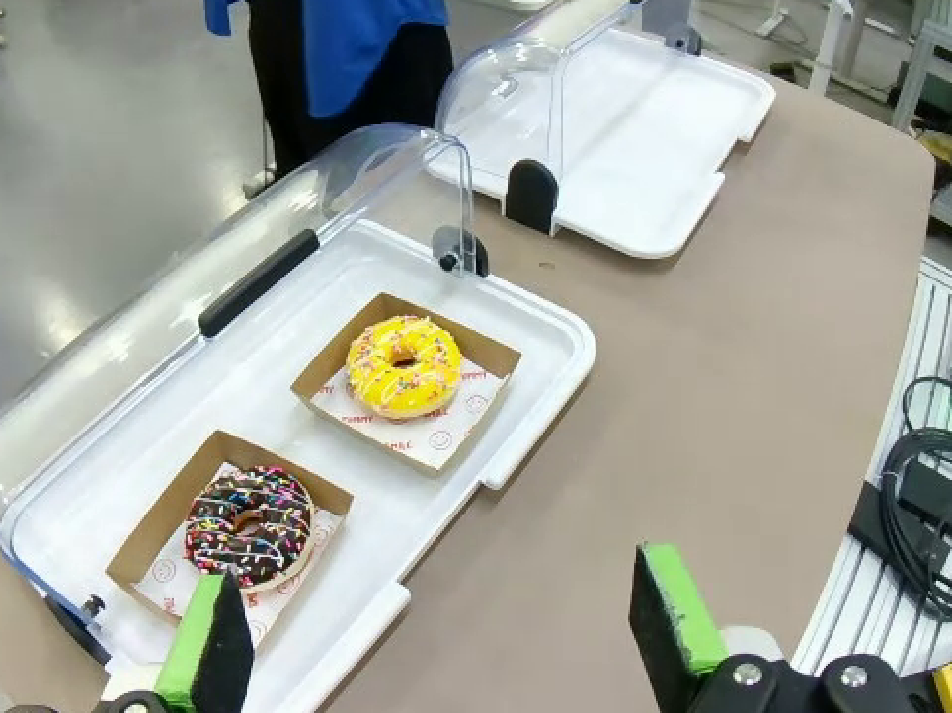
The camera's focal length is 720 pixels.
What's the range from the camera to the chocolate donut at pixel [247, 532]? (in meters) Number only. 0.473
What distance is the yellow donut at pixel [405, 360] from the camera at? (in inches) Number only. 23.0
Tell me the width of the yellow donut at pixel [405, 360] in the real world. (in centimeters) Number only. 9.2
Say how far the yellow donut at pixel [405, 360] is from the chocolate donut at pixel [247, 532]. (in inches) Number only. 7.6
